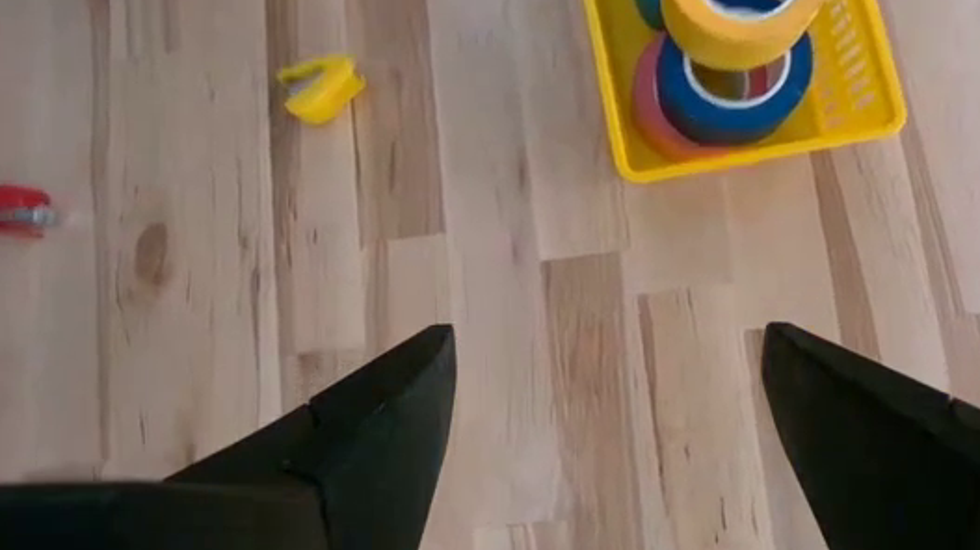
Query: What forward distance along the tool axis separates the fingertips from the yellow basket located at (850, 112)? Answer in millimetres. Just the number.
Result: 161
Query: Move the jaws to point at the yellow basket located at (850, 112): how far each way? Answer in millimetres.
Result: 112 to the right, 19 up
